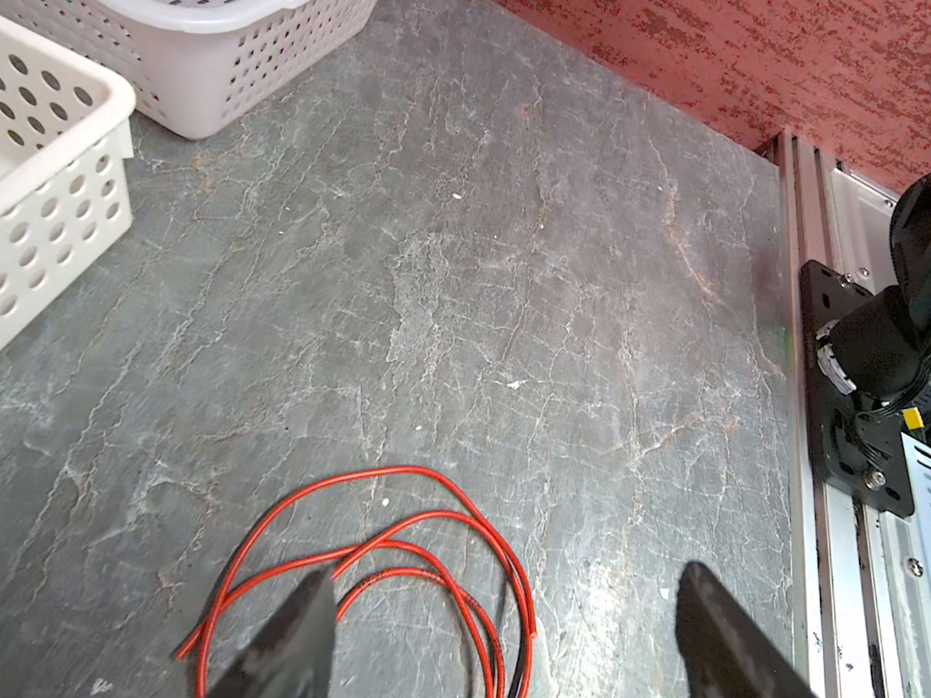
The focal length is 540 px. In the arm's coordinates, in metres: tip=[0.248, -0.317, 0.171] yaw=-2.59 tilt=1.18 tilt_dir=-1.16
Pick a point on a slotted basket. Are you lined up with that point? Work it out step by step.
Slotted basket: pixel (205, 33)
Spot straight below the gripper: (374, 685)
Offset right in the image ≈ -0.122 m
Offset up in the image ≈ 0.210 m
Image right, in the arm's axes = (cos(yaw), sin(yaw)) = (cos(-2.59), sin(-2.59)) = (-0.852, -0.524)
Image up, in the arm's axes = (-sin(yaw), cos(yaw)) = (0.524, -0.852)
Move = offset right · image right + offset up · image up = -0.122 · (-0.852, -0.524) + 0.210 · (0.524, -0.852) = (0.214, -0.115) m
New position = tip + move = (0.248, -0.317) + (0.214, -0.115) = (0.462, -0.432) m
Distance to move = √(0.214² + (-0.115)²) = 0.243 m
Lined up (within 0.02 m)? 0.243 ≥ 0.02, so no
